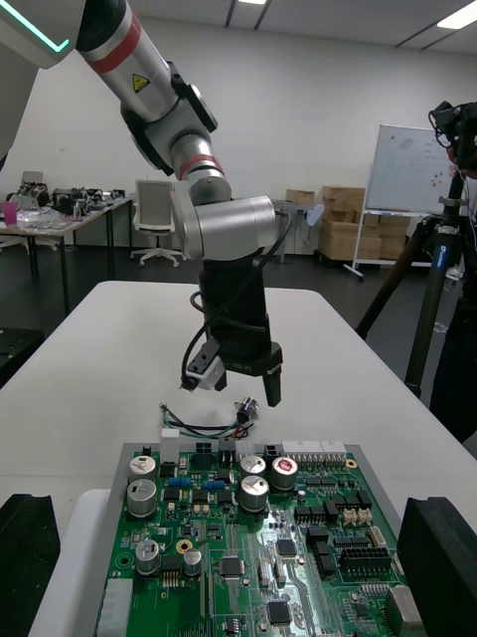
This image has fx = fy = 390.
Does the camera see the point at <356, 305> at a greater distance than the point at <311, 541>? yes
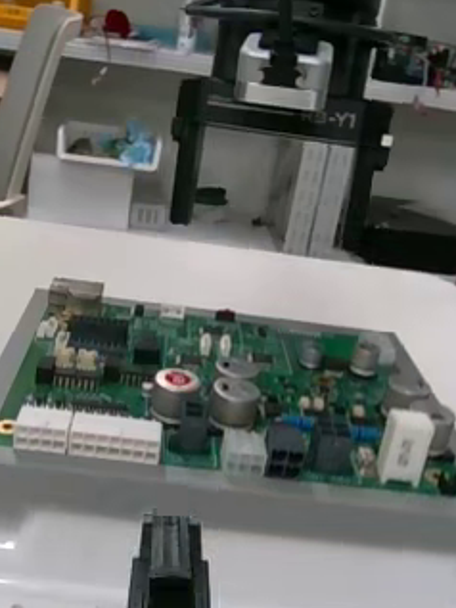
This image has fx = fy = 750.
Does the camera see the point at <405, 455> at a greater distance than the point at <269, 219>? no
